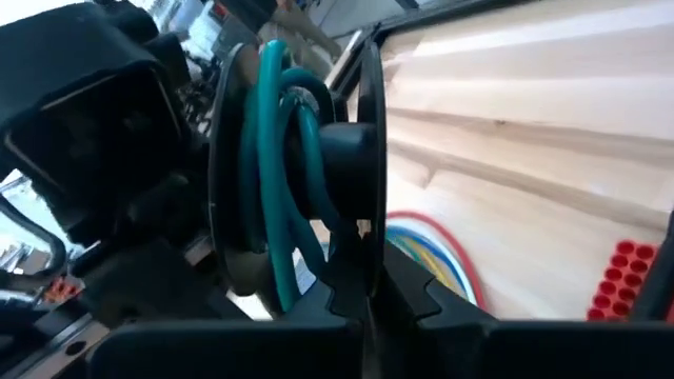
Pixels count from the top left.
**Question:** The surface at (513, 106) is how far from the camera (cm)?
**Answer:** 31.0 cm

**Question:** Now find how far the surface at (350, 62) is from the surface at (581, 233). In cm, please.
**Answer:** 54.6 cm

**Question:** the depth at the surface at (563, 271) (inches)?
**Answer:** 8.3 in

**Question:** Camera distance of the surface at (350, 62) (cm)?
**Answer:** 66.9 cm

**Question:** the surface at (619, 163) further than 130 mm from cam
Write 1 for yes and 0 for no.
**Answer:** 1

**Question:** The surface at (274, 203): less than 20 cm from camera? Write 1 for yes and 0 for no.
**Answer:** 1

